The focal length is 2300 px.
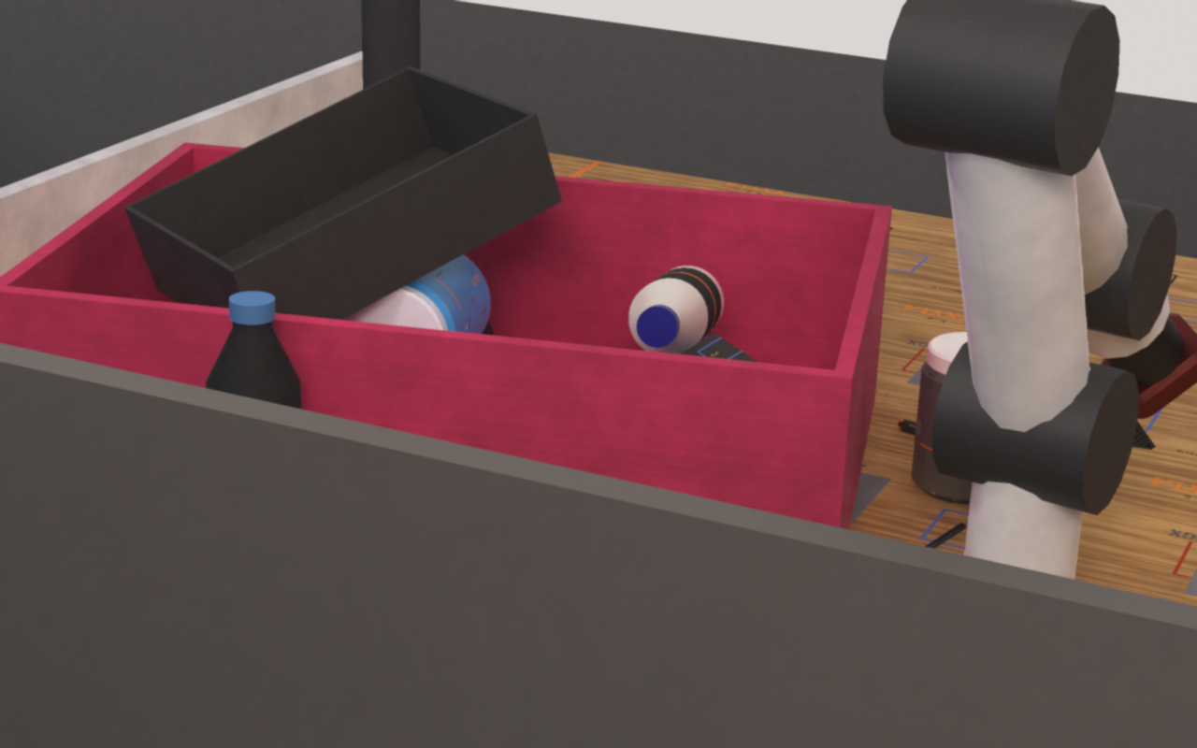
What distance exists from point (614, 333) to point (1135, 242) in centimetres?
57.2

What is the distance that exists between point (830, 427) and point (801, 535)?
0.567 m

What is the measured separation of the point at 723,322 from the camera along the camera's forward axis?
190.6 cm

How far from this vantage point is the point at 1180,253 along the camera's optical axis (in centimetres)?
464.7

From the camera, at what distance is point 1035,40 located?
45.32 inches

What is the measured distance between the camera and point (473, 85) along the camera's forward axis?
571.6 cm

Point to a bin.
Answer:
(338, 179)

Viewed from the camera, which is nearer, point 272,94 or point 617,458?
point 617,458

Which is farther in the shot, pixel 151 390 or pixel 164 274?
pixel 164 274

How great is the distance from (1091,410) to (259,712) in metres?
0.517

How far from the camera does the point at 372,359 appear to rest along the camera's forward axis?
154.8 centimetres

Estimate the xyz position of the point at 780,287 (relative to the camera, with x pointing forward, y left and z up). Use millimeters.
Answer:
(1887, -149, 71)

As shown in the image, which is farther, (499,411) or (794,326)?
(794,326)

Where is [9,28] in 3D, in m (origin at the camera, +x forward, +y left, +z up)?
(6.095, 1.563, 0.917)

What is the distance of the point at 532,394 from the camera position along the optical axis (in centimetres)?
153.6

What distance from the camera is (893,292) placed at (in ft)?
7.172

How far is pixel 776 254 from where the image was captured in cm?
187.8

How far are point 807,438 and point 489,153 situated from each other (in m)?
0.331
